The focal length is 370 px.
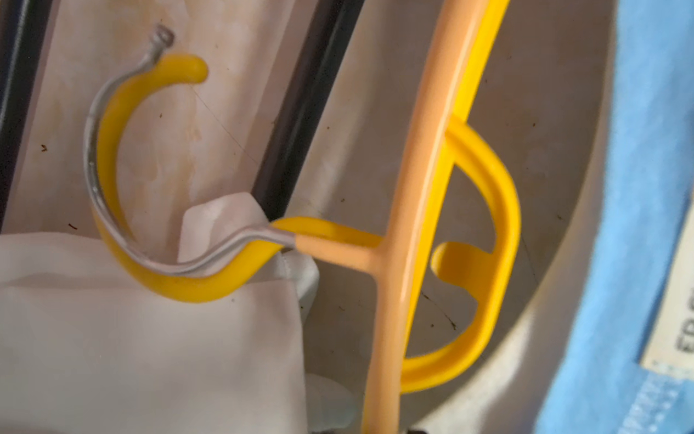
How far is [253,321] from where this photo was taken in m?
0.154

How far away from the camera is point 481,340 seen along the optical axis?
8.7cm

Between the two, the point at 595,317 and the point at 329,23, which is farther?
the point at 329,23

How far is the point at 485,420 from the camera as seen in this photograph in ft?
0.300

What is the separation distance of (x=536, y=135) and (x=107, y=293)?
20.1 centimetres

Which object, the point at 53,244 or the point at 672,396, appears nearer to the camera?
the point at 672,396

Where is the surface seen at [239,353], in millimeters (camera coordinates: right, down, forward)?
(-44, 54, 153)

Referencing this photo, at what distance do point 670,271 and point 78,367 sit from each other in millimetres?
196

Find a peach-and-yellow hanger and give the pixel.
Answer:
[407,202]

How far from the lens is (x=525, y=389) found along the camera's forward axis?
0.087 metres

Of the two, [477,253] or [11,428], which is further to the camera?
[11,428]

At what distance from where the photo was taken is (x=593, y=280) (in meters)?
0.079

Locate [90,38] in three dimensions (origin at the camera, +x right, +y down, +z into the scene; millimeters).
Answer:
(-148, -97, 233)

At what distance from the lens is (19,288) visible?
5.76 inches

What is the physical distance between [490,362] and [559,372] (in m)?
0.016

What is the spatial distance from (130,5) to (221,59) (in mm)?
61

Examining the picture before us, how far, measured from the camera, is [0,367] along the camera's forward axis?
14.2 cm

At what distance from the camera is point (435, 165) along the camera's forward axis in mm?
70
